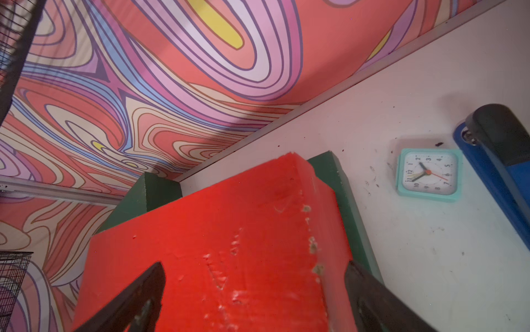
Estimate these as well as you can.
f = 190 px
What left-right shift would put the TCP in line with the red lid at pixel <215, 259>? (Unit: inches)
left by 1.2 inches
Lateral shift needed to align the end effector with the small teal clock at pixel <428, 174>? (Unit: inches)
right by 8.8 inches
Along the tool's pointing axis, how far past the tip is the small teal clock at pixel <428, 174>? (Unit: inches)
6.0 inches
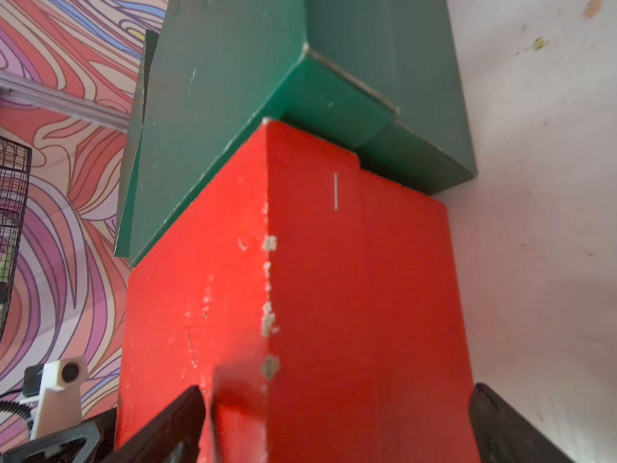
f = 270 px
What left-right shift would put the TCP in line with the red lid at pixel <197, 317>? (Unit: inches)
left by 2.4 inches
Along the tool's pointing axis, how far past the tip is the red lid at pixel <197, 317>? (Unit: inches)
1.2 inches
